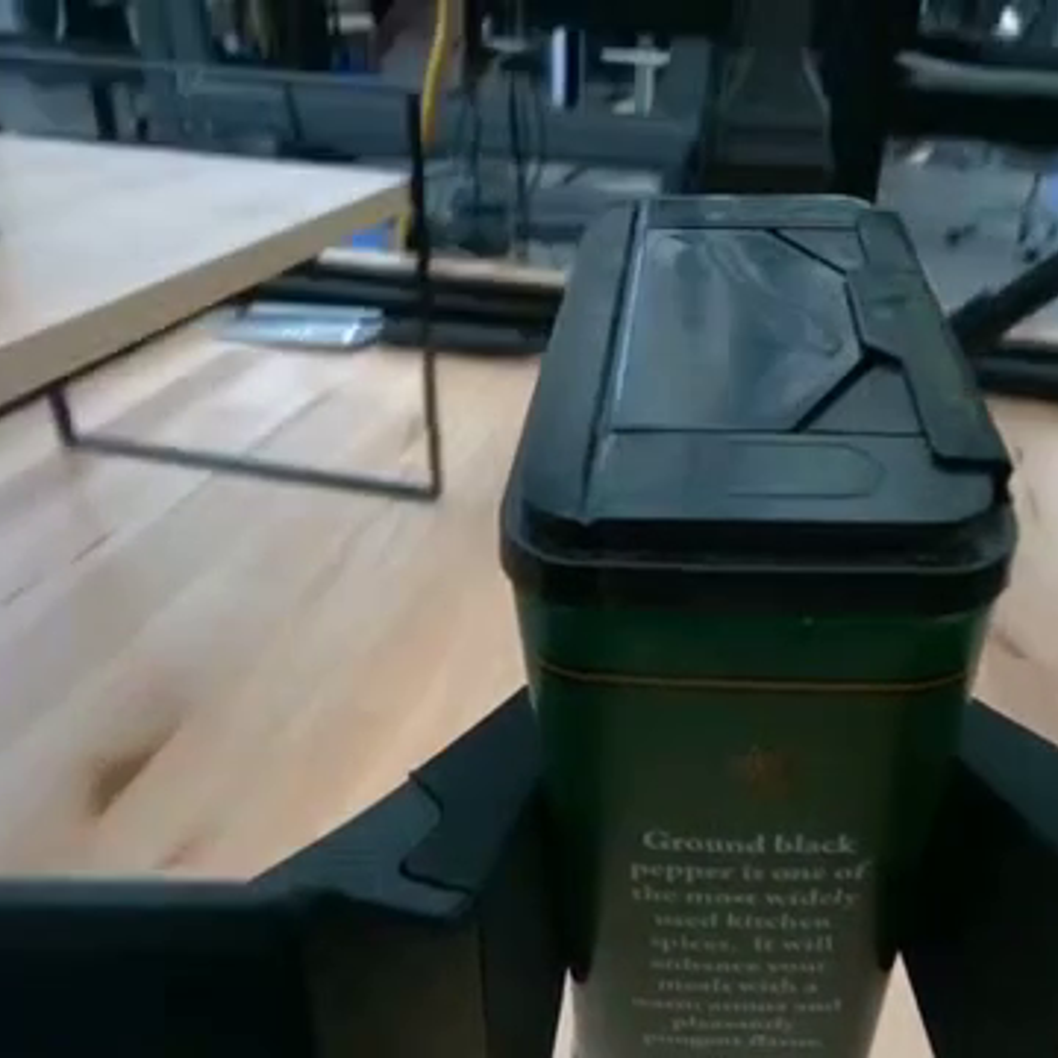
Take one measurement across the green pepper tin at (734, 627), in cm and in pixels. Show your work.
True size: about 2.9 cm
Edges: (521, 627), (983, 627)
Size in pixels = 983 - 521 = 462 px
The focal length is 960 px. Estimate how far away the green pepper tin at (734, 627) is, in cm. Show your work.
Distance from the camera = focal length * true size / size in pixels = 960 * 2.9 / 462 = 6.0 cm
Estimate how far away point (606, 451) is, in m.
0.061
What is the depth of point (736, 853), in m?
0.071
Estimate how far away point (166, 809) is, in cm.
28.4
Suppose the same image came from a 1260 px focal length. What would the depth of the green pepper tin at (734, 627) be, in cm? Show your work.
Distance from the camera = focal length * true size / size in pixels = 1260 * 2.9 / 462 = 7.9 cm
